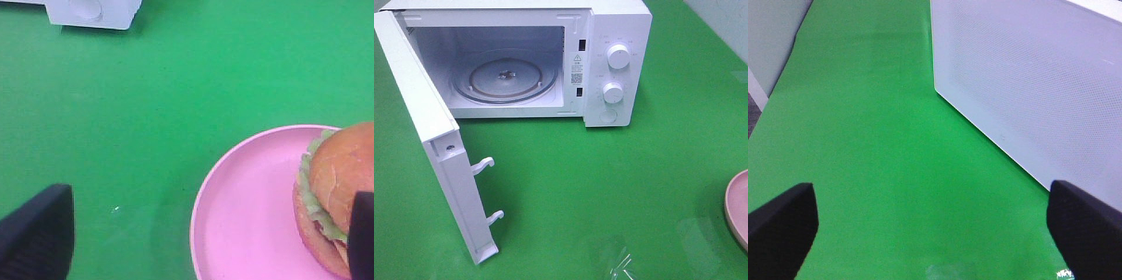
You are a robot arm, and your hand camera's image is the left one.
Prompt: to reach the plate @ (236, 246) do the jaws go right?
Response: Yes

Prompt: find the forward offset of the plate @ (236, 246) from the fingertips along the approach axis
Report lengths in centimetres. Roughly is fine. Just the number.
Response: 20

